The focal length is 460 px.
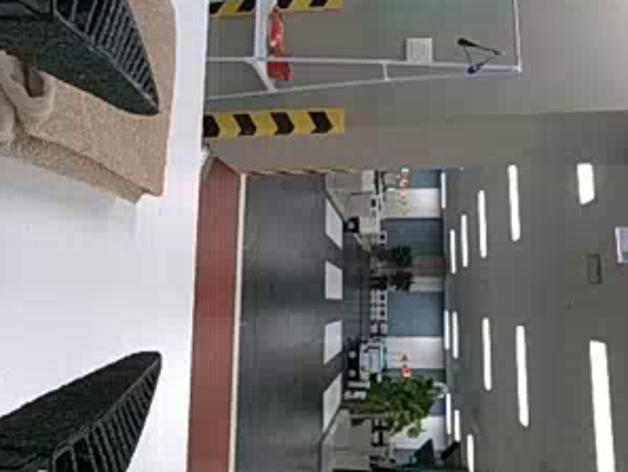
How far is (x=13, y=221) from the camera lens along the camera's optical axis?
304 millimetres

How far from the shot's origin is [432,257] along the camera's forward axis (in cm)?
1102.5

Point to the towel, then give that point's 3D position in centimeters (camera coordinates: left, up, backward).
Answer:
[87, 138], at (15.8, 6.8, -32.9)

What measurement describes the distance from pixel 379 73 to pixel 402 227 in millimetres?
9322

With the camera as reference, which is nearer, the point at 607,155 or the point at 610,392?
the point at 607,155

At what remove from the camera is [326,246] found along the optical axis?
6777 millimetres

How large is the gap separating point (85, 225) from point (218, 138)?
2.09 metres

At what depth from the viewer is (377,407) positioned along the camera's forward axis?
26.716ft

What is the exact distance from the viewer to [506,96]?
2032 mm

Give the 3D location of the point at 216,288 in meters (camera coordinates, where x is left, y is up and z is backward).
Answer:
(0.597, -0.326, -2.886)

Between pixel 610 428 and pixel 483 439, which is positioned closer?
pixel 610 428

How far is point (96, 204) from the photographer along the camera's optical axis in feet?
1.26

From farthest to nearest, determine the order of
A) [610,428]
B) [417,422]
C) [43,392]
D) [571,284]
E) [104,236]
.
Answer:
[417,422] > [571,284] > [610,428] > [104,236] > [43,392]

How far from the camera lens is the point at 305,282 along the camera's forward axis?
5417mm

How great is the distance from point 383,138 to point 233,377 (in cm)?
189.3

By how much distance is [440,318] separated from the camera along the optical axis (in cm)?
1087.1

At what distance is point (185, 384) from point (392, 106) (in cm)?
184.4

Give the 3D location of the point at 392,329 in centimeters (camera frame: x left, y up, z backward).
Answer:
(-190.7, -225.8, -1108.7)
